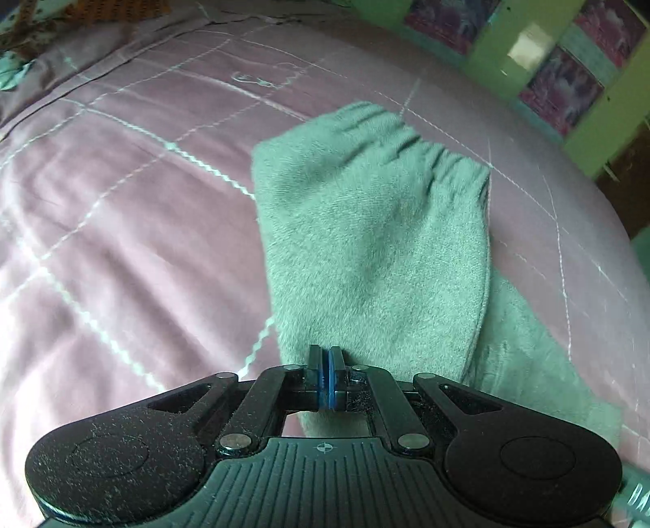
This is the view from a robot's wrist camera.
- distance from camera to pixel (473, 477)? Tell me briefly.
- Looking through the camera, pixel (473, 477) is about 48 millimetres away.
- how far pixel (67, 334) from pixel (131, 287)
Answer in a sentence.
- Taking depth into account, pixel (67, 334) and pixel (131, 287) are 50 millimetres apart.
- What's the distance to pixel (135, 80) from the camera position? Answer in a sentence.
- The estimated depth of pixel (135, 80) from the camera is 261 millimetres.
- Give the depth of pixel (441, 39) relative to the camera. Tell me briefly.
- Measured from the camera, pixel (441, 39) is 1158 millimetres away.
- Give me the range from the camera to pixel (67, 334). Answer in a sentence.
- From the viewpoint of this photo, pixel (67, 334) is 124 millimetres away.
- distance camera pixel (494, 211)
Answer in a sentence.
- From the look of it, pixel (494, 211) is 326 millimetres from the camera.
- closer one? pixel (445, 308) / pixel (131, 287)
Answer in a sentence.
- Between pixel (445, 308) and pixel (131, 287), the lens is nearest to pixel (131, 287).
